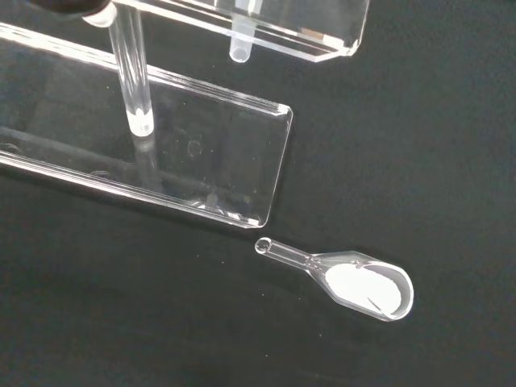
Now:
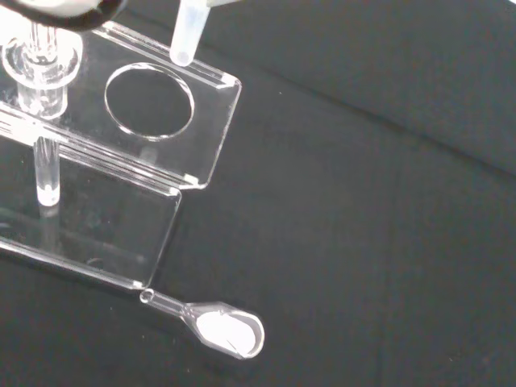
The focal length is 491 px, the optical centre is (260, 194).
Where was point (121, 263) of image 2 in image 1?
[229, 203]
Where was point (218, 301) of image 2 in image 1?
[352, 251]
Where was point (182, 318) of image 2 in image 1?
[308, 271]
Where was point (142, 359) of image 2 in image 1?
[262, 319]
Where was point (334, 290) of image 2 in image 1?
[501, 235]
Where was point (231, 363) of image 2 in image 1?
[374, 325]
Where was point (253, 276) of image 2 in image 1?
[392, 217]
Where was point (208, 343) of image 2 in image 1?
[342, 302]
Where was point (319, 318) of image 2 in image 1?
[483, 270]
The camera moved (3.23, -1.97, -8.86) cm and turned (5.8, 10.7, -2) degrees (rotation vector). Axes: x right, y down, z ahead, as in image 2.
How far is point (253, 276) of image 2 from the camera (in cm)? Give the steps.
In image 1: (392, 217)
Lens distortion: small
Corrected for the turn = (392, 217) rotated by (-5.8, -10.7, 2) degrees = (296, 269)
Shift in x = 296 - 253 = 43 px
Pixels from centre = 296 - 260 = 36 px
Depth = (focal length × move right - pixels from centre × move ahead) / shift = (491 × 3.23 - 36 × (-8.86)) / 43 = (1585.93 - (-318.96)) / 43 = 1904.89 / 43 = 44.3 cm
